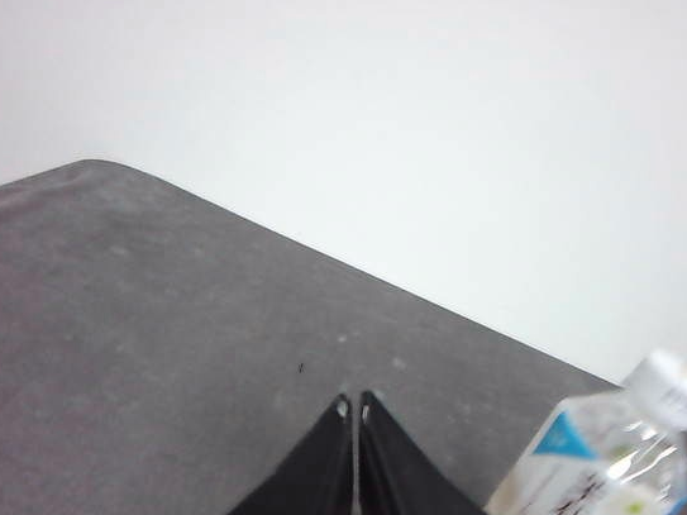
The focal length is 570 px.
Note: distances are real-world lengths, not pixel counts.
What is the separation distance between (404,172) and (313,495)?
2.056 ft

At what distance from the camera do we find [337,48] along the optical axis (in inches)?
25.46

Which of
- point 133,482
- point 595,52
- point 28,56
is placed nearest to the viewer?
point 133,482

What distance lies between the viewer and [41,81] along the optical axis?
720 millimetres

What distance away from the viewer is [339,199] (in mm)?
716

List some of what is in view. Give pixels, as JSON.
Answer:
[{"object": "clear bottle", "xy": [606, 487]}]

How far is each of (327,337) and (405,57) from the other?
31.8cm

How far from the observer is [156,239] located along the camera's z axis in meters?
0.617

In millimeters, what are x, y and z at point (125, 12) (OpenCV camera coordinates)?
(-247, -279, 670)

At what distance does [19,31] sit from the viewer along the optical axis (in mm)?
698

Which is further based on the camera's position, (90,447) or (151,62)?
(151,62)

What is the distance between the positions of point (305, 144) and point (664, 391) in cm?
53.1

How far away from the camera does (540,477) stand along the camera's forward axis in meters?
0.254

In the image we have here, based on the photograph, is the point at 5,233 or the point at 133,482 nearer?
the point at 133,482

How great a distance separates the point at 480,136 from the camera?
0.655m

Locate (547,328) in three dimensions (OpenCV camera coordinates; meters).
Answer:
(0.264, 0.092, 0.739)

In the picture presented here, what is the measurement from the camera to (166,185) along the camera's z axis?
759 millimetres

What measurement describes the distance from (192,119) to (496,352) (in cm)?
47.1
